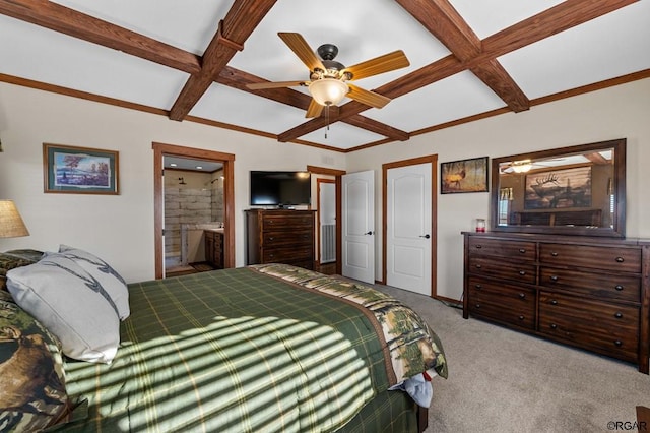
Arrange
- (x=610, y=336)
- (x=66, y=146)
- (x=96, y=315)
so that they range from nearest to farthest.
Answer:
(x=96, y=315), (x=610, y=336), (x=66, y=146)

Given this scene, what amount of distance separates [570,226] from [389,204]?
2325mm

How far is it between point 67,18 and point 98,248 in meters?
2.24

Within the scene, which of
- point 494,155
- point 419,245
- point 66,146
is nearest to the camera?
point 66,146

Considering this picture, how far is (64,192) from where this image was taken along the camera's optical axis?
2.86m

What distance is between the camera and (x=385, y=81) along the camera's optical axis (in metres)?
2.62

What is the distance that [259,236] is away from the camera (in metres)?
3.85

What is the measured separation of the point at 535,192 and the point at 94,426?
3869 mm

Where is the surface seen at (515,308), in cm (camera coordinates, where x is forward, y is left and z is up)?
(287, -198, -95)

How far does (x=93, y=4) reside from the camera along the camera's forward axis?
1715 millimetres

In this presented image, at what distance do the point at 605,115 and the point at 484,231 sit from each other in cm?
158

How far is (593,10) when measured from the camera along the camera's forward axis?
1647 mm

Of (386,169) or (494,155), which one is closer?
(494,155)

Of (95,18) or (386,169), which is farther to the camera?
(386,169)

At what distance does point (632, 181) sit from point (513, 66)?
156cm

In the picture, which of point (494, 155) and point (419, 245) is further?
point (419, 245)

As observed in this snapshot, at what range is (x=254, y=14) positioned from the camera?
163cm

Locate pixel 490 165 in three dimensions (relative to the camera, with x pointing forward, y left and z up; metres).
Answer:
(3.49, -2.08, 0.65)

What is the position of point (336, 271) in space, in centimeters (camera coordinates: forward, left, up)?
(556, -23, -111)

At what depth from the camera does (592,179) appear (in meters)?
2.72

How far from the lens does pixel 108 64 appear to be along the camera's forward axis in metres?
2.37

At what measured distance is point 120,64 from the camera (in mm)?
2371

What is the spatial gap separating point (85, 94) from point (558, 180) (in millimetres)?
5072
